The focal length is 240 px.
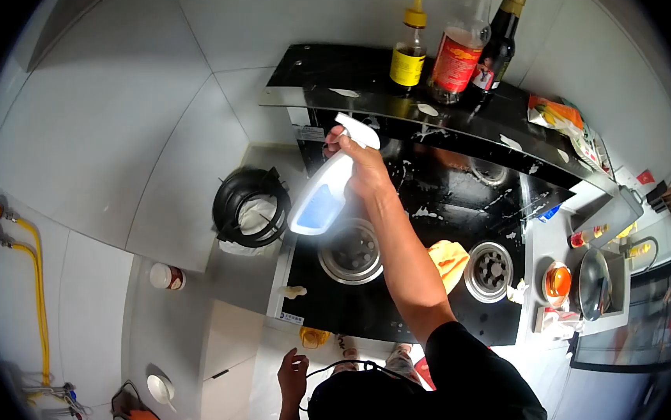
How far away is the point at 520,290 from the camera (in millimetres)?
652

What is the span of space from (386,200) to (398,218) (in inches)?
1.50

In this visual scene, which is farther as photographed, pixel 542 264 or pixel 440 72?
pixel 542 264

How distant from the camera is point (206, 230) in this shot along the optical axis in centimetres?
71.0

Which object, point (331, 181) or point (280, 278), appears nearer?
point (331, 181)

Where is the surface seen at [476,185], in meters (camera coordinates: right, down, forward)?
(0.525, -0.096, 0.783)

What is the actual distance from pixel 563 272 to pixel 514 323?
281 mm

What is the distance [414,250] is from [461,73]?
0.30m

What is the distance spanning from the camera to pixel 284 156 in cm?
86.9

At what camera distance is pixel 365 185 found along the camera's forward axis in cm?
41.9

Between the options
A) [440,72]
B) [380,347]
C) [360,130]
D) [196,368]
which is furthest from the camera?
[380,347]

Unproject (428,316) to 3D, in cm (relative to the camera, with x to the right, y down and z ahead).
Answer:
(16.0, 18.2, 36.0)

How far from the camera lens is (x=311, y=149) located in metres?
0.69

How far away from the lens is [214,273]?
2.409 feet

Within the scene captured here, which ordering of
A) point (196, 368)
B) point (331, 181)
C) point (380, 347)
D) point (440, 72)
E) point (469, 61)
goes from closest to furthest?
1. point (469, 61)
2. point (440, 72)
3. point (331, 181)
4. point (196, 368)
5. point (380, 347)

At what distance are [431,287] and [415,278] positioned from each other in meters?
0.04

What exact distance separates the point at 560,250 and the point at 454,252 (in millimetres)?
608

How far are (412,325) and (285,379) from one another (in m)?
0.35

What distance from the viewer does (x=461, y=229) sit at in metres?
0.76

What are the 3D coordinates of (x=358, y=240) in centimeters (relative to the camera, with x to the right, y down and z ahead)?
(7.1, 9.2, 72.5)

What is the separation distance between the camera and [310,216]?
19.03 inches

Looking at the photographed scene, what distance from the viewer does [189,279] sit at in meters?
0.75

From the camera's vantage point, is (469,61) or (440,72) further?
(440,72)
